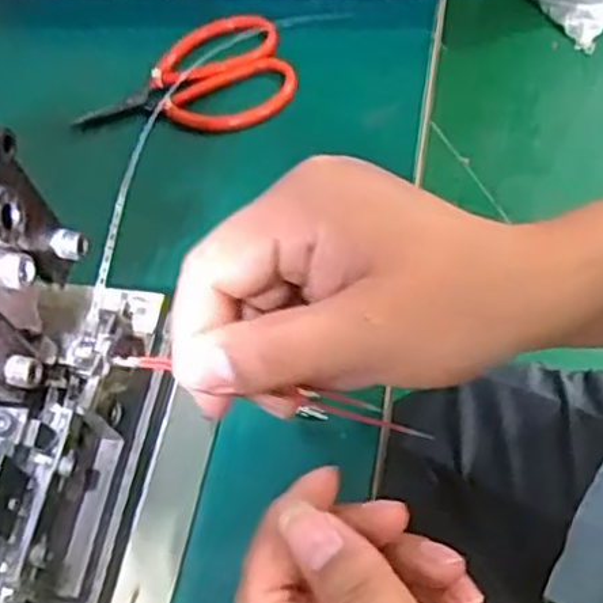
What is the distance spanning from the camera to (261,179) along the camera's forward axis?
45.5 centimetres

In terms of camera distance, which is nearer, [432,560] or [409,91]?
[432,560]

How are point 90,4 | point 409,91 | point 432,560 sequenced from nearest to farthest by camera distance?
1. point 432,560
2. point 409,91
3. point 90,4

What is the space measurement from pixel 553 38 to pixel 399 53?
3.516ft

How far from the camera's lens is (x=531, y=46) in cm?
139.9

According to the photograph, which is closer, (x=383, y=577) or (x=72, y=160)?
(x=383, y=577)

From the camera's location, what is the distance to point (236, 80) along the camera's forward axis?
0.47 m

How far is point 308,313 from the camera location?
0.25 metres

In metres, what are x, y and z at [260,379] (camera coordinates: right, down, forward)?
(-0.011, 0.024, 0.252)

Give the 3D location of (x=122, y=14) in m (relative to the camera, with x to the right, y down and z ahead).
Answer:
(-0.097, -0.162, 0.518)

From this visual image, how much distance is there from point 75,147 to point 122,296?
0.17 meters

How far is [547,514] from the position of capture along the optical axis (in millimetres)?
509

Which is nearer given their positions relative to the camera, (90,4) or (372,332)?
(372,332)

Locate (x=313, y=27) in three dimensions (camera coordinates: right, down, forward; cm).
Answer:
(1.0, -15.3, 49.0)

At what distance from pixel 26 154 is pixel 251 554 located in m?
0.30

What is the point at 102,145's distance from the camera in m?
0.47

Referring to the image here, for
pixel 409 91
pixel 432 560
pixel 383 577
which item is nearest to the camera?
pixel 383 577

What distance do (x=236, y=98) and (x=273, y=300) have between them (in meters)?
0.23

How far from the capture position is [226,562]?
365 mm

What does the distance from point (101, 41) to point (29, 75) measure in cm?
4.4

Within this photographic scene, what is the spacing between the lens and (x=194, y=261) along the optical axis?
25.9 cm

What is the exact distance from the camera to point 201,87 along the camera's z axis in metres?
0.47

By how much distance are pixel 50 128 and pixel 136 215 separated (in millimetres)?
79
